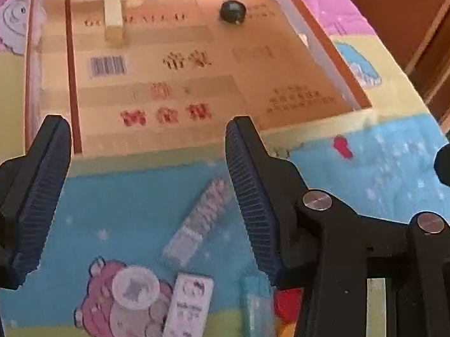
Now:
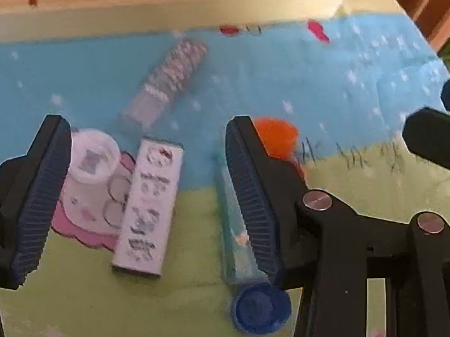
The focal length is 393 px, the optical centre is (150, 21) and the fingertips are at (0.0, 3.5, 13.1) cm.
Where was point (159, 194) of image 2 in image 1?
[192, 320]
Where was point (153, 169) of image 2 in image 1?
[188, 299]
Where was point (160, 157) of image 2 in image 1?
[193, 288]
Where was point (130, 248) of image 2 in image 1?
out of view
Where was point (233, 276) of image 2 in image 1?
out of view
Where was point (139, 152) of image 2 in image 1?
[176, 283]
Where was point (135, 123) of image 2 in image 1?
[173, 259]
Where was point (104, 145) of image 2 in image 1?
[146, 277]
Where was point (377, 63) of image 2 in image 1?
[396, 174]
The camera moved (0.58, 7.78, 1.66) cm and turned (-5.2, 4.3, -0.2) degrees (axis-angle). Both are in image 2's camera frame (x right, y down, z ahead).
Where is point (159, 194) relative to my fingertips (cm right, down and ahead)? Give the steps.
Match in image 1: (192, 320)
Lens distortion: too large to triangulate
Depth ≈ 19.5 cm
Right of the camera ≈ 0.4 cm
Down from the camera ≈ 9.2 cm
From the fingertips = (right, down, depth) − fingertips = (0.4, 9.2, 19.5) − (0.0, 3.5, 13.1) = (0.4, 5.7, 6.4) cm
Is that point where the fingertips would close? no
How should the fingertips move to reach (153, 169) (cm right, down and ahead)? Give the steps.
Match in image 1: (188, 299)
Lens distortion: too large to triangulate
Depth ≈ 20.5 cm
Right of the camera ≈ 0.2 cm
Down from the camera ≈ 8.1 cm
From the fingertips = (right, down, depth) − fingertips = (0.2, 8.1, 20.5) − (0.0, 3.5, 13.1) = (0.2, 4.6, 7.4) cm
Is that point where the fingertips would close? no
